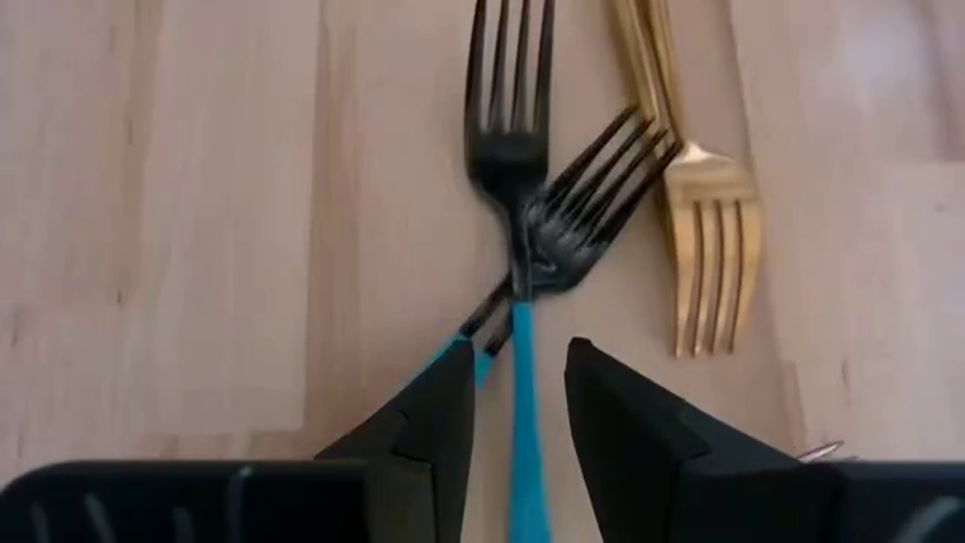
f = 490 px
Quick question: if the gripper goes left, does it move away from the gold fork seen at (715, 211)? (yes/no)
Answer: yes
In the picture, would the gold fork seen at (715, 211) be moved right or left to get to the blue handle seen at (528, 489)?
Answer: left
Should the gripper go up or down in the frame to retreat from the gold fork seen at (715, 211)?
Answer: down
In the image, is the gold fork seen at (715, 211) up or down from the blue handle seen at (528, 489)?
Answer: up
